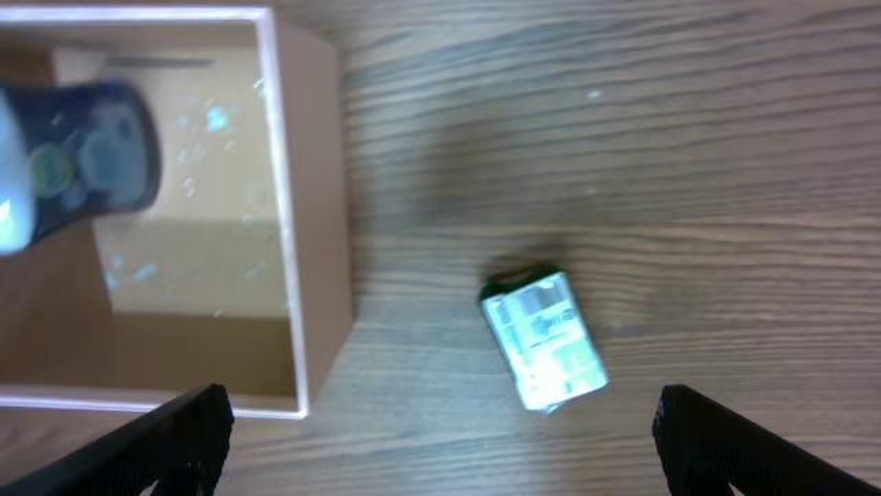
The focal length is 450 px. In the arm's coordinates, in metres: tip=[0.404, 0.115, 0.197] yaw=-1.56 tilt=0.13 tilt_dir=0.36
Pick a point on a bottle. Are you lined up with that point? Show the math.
Bottle: at (80, 167)
Going straight down, the gripper lands at: (452, 203)
Gap right in the picture ~ -0.194 m
Gap up in the picture ~ 0.030 m
Picture right, in the arm's axes = (cos(yaw), sin(yaw)) = (cos(-1.56), sin(-1.56)) = (0.011, -1.000)
Picture up, in the arm's axes = (-sin(yaw), cos(yaw)) = (1.000, 0.011)
Move = gap right * picture right + gap up * picture up = -0.194 * (0.011, -1.000) + 0.030 * (1.000, 0.011) = (0.028, 0.194) m
New position = tip + move = (0.404, 0.115) + (0.028, 0.194) = (0.432, 0.309) m
Length of the move = sqrt(0.028**2 + 0.194**2) = 0.196 m
Lined up (within 0.02 m)? 0.196 >= 0.02, so no
